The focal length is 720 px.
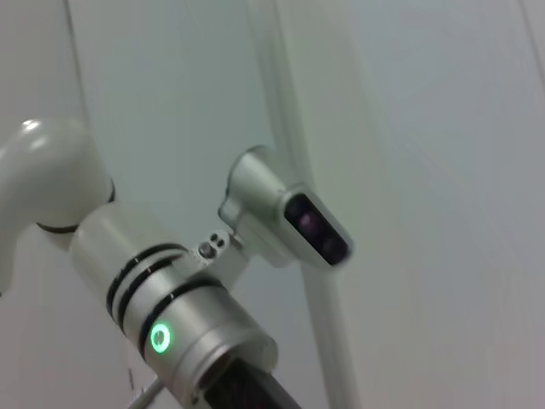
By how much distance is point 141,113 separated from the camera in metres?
1.48

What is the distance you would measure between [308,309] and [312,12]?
23.02 inches

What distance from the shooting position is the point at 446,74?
79.8cm

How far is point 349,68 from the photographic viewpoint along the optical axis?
1.06 meters

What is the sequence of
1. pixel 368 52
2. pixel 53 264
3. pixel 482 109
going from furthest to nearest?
pixel 53 264 → pixel 368 52 → pixel 482 109

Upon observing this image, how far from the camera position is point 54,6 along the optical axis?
1.50 meters

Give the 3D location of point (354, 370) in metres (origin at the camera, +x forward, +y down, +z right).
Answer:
(1.324, 0.297, 0.147)

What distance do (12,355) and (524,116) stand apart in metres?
1.13

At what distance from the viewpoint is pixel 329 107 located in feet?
3.90

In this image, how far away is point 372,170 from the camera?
1.06 meters

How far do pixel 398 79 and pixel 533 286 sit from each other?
32.2 centimetres

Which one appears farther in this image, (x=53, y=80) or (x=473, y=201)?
(x=53, y=80)

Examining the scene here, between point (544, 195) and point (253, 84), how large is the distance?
887 millimetres

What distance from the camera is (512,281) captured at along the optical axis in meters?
0.75

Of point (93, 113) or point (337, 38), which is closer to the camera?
point (337, 38)

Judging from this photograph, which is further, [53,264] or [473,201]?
[53,264]

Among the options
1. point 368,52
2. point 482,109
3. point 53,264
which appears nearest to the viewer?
point 482,109

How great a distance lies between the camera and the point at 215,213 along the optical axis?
57.53 inches

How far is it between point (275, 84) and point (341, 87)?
1.264 ft

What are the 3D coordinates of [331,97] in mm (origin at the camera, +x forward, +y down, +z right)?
(1166, -173, 96)

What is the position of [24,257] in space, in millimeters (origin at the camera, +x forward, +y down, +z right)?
(1460, 107, -500)

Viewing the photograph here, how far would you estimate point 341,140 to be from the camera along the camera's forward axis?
3.809 feet

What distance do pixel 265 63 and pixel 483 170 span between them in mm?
816
